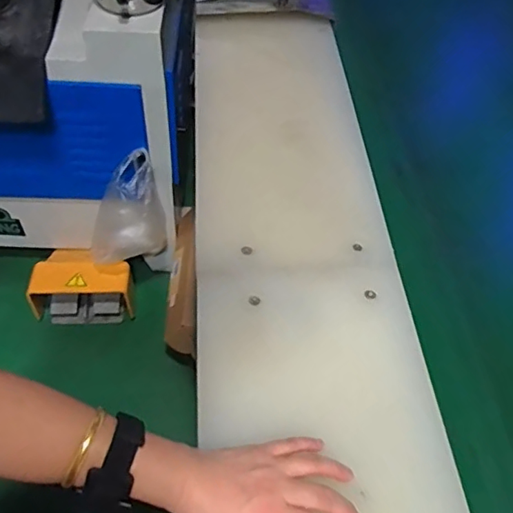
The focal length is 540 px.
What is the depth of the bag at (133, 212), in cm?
122.6
